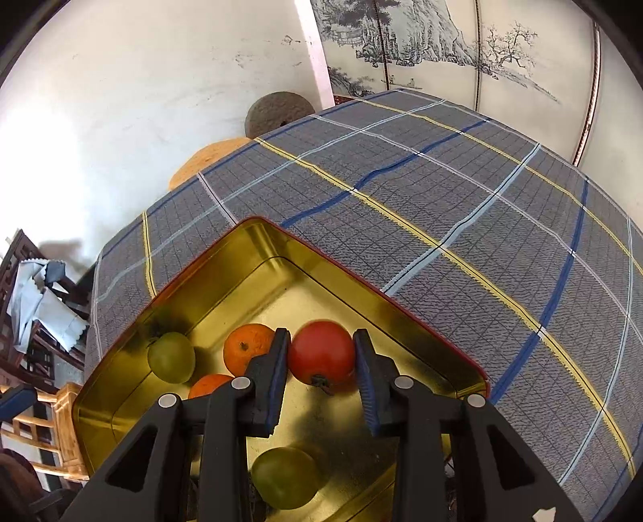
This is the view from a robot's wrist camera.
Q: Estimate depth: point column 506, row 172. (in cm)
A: 21.4
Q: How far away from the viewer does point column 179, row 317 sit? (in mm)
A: 161
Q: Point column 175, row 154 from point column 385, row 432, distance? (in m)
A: 1.607
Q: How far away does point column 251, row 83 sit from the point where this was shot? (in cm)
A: 111.2
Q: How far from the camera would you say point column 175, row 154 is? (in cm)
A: 117.2
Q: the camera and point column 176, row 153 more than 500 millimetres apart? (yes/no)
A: Yes
